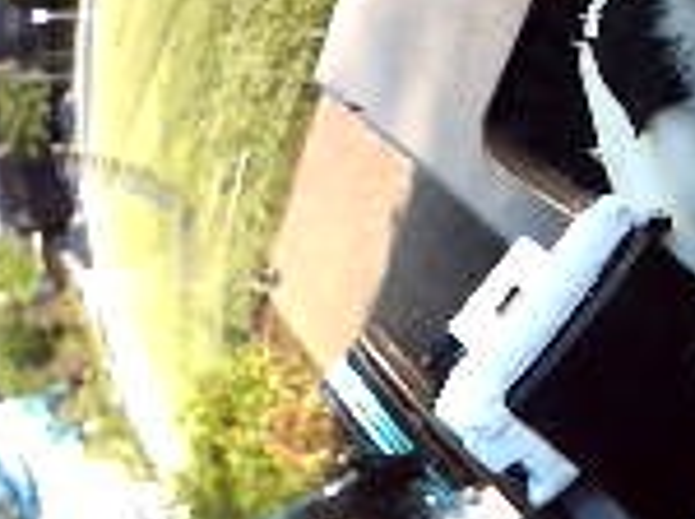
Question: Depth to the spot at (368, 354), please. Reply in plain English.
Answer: That's 17.6 inches.

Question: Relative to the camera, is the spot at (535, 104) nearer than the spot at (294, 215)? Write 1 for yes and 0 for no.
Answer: 1

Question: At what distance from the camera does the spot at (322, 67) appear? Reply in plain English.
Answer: 24.6 inches or so.

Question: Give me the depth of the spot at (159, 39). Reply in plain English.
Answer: Estimated at 116.7 inches.

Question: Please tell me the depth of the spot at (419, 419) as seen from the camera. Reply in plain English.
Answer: 15.8 inches, roughly.

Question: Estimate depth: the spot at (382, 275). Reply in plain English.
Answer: About 56.5 inches.

